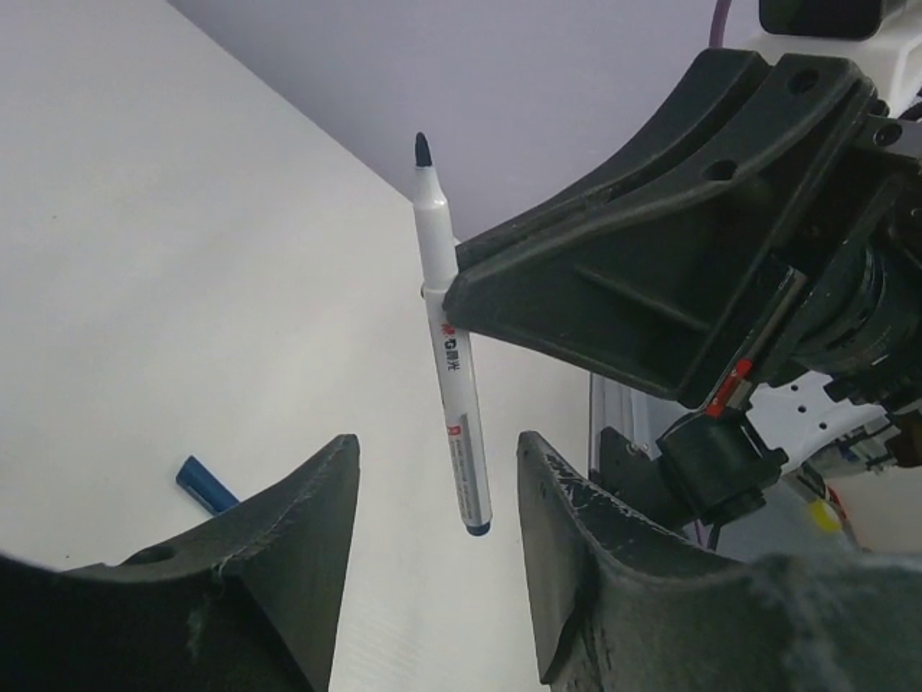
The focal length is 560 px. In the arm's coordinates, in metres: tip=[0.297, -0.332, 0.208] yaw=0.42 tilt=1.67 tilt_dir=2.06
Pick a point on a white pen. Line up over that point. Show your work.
White pen: pixel (430, 205)
Where the gripper would land: (200, 669)
Offset right in the picture: about -0.034 m (measured parallel to the ground, though from here the point appears right of the landing spot)
Offset up in the picture: about 0.019 m
Picture right, in the arm's axes = (cos(yaw), sin(yaw)) = (cos(0.42), sin(0.42)) = (0.913, 0.408)
Picture up, in the arm's axes = (-sin(yaw), cos(yaw)) = (-0.408, 0.913)
Move = offset right * picture right + offset up * picture up = -0.034 * (0.913, 0.408) + 0.019 * (-0.408, 0.913) = (-0.039, 0.003) m
Goal = tip + move = (0.297, -0.332) + (-0.039, 0.003) = (0.258, -0.329) m
Distance to move = sqrt((-0.039)^2 + 0.003^2) = 0.039 m
Lined up already (within 0.02 m)? 0.039 >= 0.02, so no
